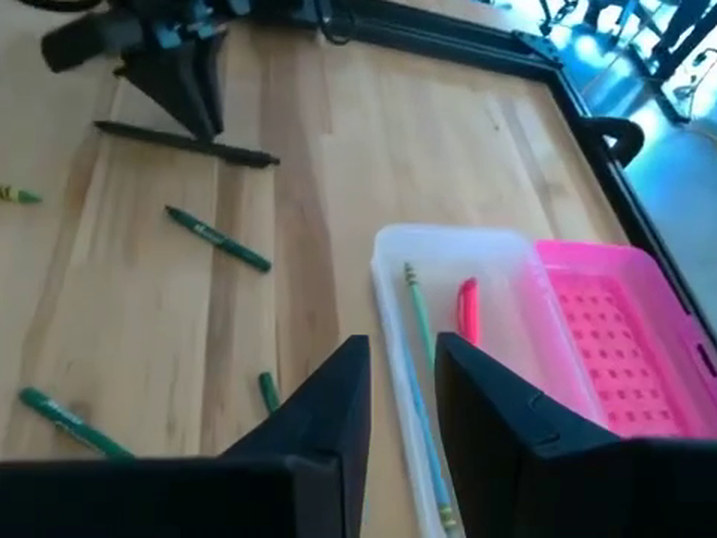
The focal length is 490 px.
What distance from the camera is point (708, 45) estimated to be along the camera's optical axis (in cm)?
311.8

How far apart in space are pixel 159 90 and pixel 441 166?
258 mm

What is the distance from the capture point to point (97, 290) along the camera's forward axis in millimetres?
299

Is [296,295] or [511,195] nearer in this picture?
[296,295]

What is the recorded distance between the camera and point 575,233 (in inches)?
18.74

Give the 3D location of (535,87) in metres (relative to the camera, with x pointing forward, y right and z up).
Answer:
(0.625, 0.227, 0.233)

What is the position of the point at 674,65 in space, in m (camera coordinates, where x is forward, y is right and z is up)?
(2.874, 1.868, 1.206)

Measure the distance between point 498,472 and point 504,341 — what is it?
1.038 feet

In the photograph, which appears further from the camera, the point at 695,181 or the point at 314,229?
the point at 695,181

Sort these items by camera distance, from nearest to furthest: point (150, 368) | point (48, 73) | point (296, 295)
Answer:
point (150, 368)
point (296, 295)
point (48, 73)

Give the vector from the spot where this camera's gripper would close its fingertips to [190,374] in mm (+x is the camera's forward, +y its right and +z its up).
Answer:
(179, -110, -44)

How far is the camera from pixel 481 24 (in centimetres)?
64.4

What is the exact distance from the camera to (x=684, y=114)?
277.1cm

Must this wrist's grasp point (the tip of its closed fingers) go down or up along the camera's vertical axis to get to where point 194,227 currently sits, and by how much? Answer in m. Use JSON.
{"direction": "up", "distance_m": 0.048}

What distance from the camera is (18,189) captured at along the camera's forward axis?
1.039 feet

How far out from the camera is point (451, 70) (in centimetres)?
58.4

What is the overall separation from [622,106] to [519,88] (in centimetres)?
244.9

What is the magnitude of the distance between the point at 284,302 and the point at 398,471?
0.429 feet

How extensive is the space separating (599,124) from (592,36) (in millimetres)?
3078

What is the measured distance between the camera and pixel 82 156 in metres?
0.353

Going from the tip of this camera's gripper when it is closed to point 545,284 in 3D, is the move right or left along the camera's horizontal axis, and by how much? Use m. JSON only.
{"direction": "right", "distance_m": 0.131}

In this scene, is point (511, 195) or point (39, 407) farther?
point (511, 195)

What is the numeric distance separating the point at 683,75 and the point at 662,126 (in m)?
0.720

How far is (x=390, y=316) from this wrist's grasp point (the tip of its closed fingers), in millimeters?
236

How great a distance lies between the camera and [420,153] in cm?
47.6

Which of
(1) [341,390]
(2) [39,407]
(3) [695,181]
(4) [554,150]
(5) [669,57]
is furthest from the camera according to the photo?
(5) [669,57]

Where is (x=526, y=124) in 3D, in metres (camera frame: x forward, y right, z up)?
(0.565, 0.195, 0.167)
